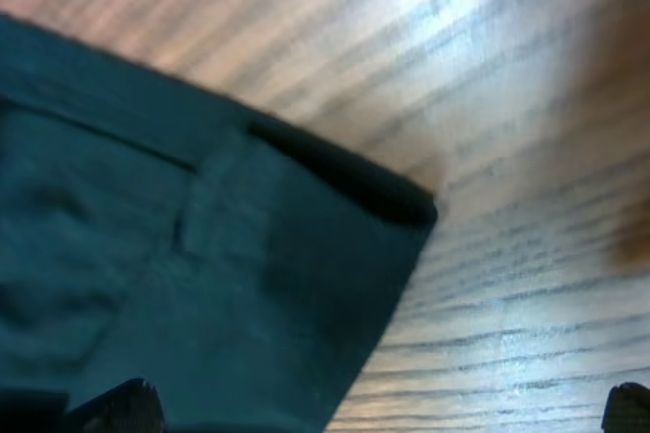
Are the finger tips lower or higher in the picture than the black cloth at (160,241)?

lower

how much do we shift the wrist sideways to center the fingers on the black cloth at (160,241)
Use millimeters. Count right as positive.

-70

